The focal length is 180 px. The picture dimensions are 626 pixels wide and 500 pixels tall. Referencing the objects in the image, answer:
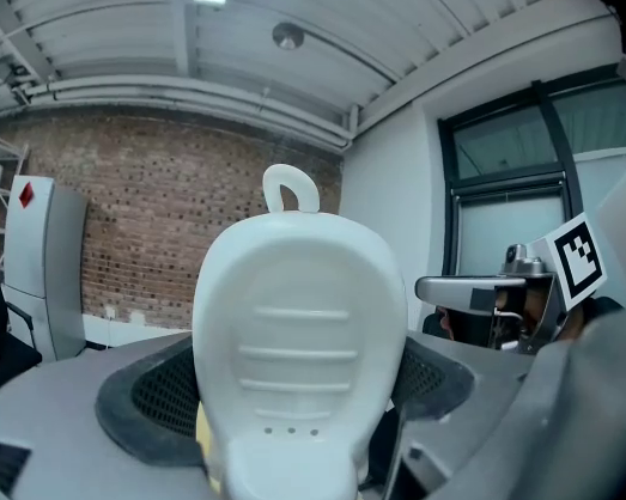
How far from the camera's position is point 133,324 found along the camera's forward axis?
1.118 m

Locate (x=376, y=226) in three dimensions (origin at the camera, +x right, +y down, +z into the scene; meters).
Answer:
(0.567, -0.206, 1.579)

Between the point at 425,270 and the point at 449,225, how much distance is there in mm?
438

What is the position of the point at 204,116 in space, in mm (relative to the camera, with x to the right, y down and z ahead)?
(-1041, -1322, 1331)

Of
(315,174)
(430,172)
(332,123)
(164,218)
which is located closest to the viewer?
(430,172)

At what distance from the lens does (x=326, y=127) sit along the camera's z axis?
152.0 cm

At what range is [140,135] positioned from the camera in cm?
105.2

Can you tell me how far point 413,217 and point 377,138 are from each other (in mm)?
959

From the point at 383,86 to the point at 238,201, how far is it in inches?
69.31

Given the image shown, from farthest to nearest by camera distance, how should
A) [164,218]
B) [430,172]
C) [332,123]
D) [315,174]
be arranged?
[315,174], [332,123], [164,218], [430,172]

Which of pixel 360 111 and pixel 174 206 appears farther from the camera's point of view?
pixel 360 111

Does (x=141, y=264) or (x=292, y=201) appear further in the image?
(x=292, y=201)

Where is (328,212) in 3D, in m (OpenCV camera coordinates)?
(0.181, -0.431, 2.042)

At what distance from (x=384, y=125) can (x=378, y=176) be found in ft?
1.842

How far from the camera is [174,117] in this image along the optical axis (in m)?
1.189

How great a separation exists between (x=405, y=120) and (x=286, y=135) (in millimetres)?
1202

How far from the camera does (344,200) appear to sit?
80.43 inches

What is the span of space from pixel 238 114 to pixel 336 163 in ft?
4.062

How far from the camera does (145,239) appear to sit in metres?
1.177

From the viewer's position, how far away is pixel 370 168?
1695 mm

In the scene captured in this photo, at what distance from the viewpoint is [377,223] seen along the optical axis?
1569 millimetres

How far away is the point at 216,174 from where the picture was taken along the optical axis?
1.446m
